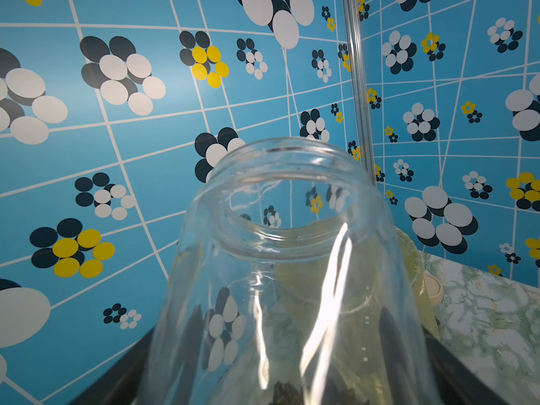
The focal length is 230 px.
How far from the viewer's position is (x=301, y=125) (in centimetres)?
68.7

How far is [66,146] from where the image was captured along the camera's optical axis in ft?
1.317

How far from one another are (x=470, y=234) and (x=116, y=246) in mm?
969

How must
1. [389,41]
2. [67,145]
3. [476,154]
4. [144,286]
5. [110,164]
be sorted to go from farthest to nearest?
[389,41], [476,154], [144,286], [110,164], [67,145]

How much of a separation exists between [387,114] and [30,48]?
0.876 meters

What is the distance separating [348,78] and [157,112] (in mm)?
632

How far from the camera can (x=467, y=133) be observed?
0.595 meters

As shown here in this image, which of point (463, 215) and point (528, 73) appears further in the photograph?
point (463, 215)

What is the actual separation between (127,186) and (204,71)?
28.3cm

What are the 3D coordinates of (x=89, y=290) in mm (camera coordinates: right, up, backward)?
(-340, -155, -462)

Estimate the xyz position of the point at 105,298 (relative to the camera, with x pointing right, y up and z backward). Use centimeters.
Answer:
(-32.4, -17.6, -47.9)

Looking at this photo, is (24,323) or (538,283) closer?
(24,323)

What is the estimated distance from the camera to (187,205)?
53.4 cm

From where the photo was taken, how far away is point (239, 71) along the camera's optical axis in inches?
21.73

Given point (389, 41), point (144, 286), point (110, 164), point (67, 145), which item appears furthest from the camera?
point (389, 41)

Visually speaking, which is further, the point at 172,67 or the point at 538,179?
the point at 538,179

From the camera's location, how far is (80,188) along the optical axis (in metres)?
0.423

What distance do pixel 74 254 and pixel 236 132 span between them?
0.394m

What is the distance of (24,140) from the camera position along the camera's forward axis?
37.3 centimetres

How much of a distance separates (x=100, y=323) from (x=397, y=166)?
3.043 ft

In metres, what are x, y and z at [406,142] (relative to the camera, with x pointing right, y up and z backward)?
(0.469, 0.193, -0.738)

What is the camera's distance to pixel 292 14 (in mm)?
604

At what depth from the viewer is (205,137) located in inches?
20.96
